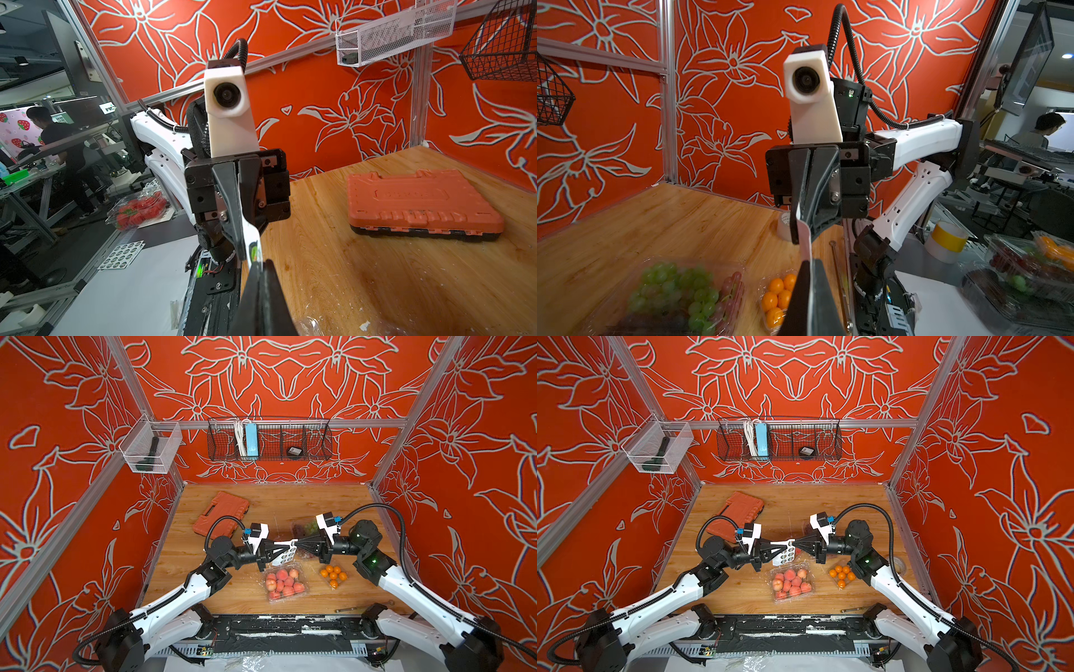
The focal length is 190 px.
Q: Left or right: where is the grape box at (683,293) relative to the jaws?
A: Left.
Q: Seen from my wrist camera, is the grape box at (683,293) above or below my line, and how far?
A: 231 mm down.
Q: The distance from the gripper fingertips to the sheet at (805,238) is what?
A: Approx. 17 mm.
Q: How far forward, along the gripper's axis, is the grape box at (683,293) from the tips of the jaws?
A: Approx. 121 mm.
